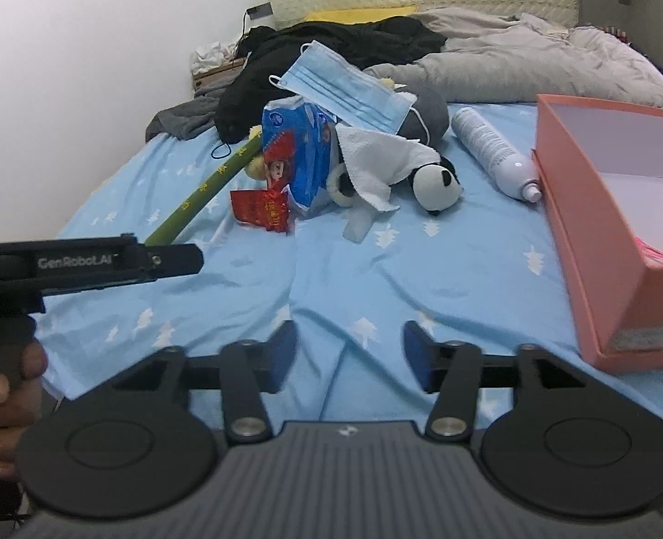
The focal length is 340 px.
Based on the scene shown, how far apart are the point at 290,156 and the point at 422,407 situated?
34.1 centimetres

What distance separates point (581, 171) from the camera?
227 millimetres

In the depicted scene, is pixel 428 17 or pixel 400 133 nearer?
pixel 400 133

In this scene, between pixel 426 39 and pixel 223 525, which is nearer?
pixel 223 525

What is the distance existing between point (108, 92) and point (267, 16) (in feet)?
3.64

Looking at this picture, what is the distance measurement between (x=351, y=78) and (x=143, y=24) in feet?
5.21

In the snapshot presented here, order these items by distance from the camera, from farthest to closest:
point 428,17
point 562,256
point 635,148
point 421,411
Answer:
point 428,17
point 635,148
point 562,256
point 421,411

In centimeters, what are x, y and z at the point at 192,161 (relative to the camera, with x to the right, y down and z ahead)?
(-30.8, -23.1, 68.1)

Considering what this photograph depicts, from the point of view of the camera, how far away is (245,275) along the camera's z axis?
382 mm

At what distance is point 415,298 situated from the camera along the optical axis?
11.91 inches

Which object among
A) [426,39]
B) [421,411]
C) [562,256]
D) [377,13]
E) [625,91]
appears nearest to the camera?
[421,411]

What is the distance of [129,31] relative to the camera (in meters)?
1.15

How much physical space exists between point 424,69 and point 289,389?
638 millimetres

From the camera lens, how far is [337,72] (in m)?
0.41

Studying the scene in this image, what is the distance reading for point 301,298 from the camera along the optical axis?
0.33 metres

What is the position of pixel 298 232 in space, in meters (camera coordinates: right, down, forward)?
(-0.040, -0.045, 0.412)

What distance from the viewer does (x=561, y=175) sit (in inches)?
11.26

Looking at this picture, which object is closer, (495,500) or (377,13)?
(495,500)

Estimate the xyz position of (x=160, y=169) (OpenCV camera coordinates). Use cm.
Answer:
(-40.5, -22.7, 70.7)

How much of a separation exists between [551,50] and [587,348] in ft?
2.89

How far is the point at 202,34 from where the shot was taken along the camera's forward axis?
1560mm

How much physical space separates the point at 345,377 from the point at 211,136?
0.70 metres

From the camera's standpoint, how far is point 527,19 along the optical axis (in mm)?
891
